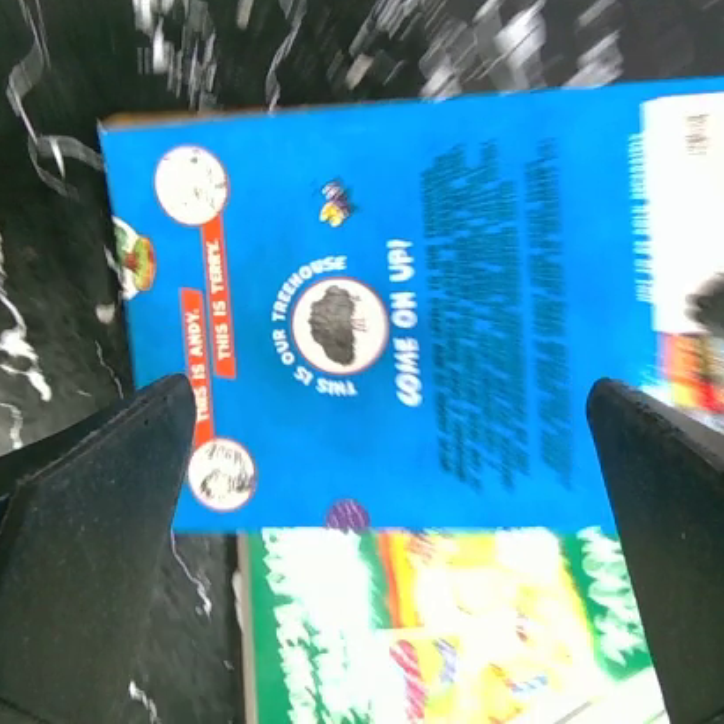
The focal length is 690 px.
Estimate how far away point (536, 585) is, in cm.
29.2
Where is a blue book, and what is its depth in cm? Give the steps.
Pixel: (393, 291)
Opposite edges: (131, 342), (690, 302)
Apparent size = √((690 - 131)² + (342 - 302)²) = 560 px
Actual size ≈ 16.5 cm
Depth = focal length × actual size / apparent size = 690 × 16.5 / 560 = 20.3 cm
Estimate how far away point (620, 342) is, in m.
0.20
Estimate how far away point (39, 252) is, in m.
0.24
